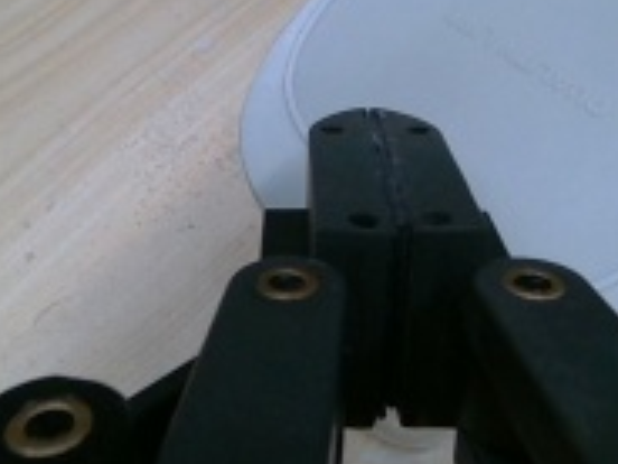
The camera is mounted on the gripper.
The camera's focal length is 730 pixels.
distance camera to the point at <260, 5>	11.3 in
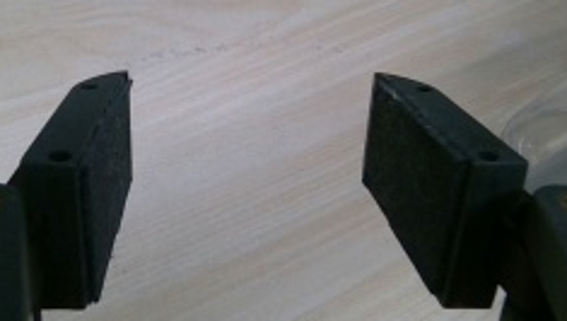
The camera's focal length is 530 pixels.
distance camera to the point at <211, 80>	9.1 in
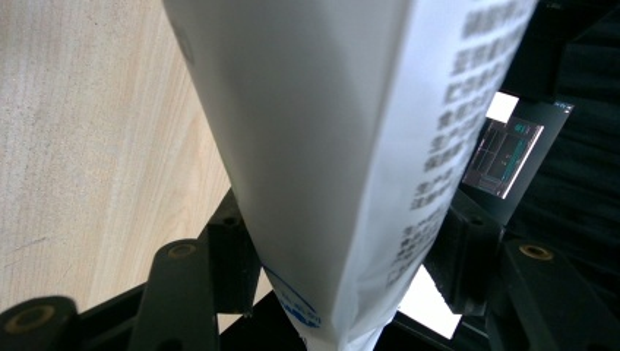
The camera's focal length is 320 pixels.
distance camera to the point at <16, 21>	4.8 in
